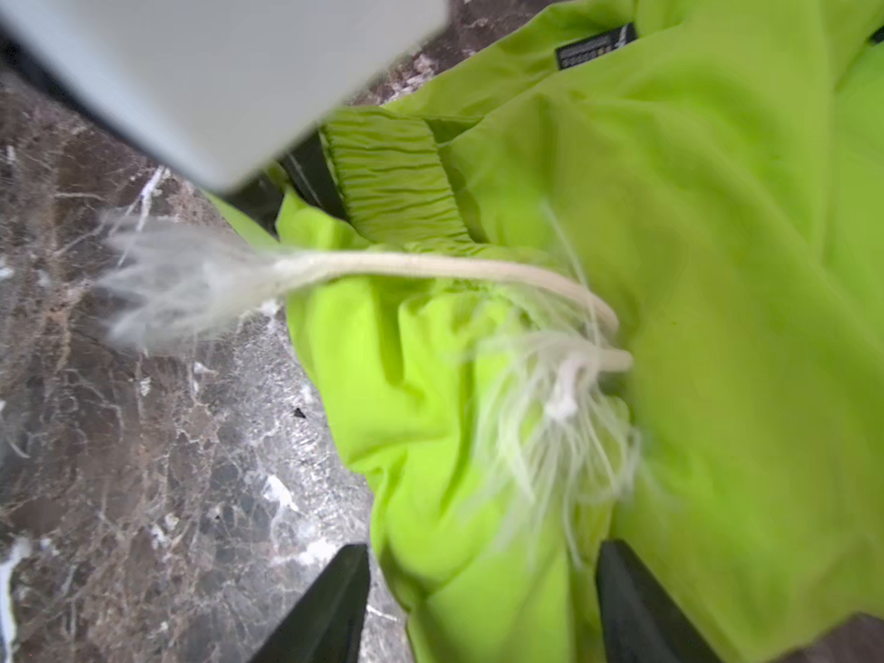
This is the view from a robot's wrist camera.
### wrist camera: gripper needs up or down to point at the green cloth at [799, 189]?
Up.

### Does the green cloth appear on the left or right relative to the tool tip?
Right.

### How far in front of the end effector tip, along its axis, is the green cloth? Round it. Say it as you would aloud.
Ten centimetres.

